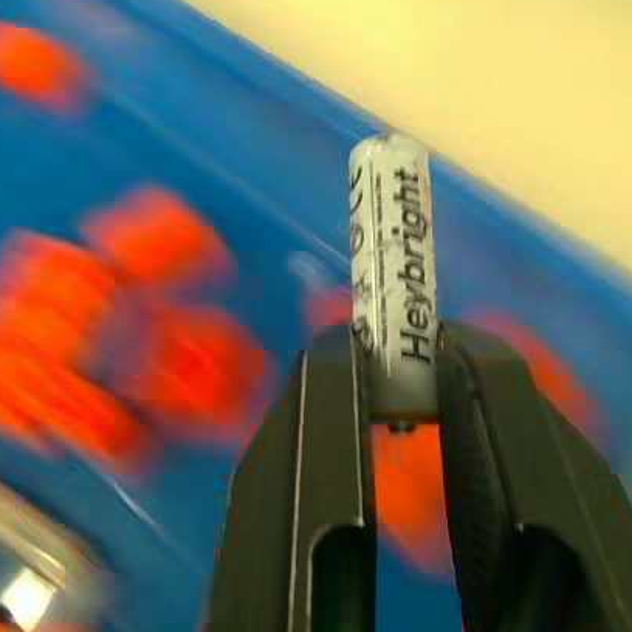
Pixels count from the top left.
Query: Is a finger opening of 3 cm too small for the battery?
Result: no
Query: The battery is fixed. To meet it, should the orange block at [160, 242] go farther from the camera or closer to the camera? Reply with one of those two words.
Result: closer
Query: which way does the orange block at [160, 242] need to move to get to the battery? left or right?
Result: right
